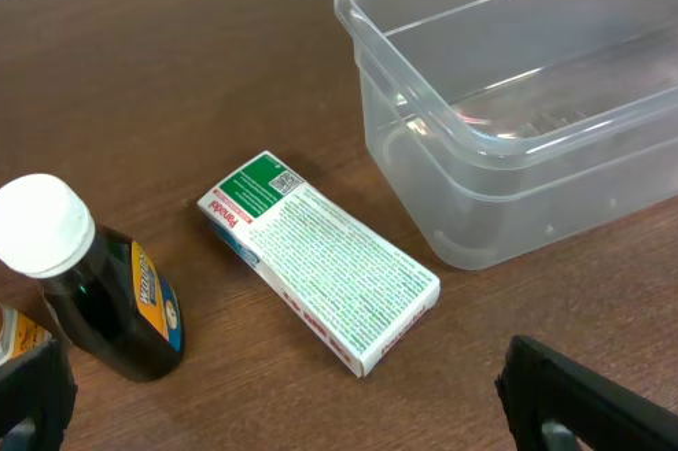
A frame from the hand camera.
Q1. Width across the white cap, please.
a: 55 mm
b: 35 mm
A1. b

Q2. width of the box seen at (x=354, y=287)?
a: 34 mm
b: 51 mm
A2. b

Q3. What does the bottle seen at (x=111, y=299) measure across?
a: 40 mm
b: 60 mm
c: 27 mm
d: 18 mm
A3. a

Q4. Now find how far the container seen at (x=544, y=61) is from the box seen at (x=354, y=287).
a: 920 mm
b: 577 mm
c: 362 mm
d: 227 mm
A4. d

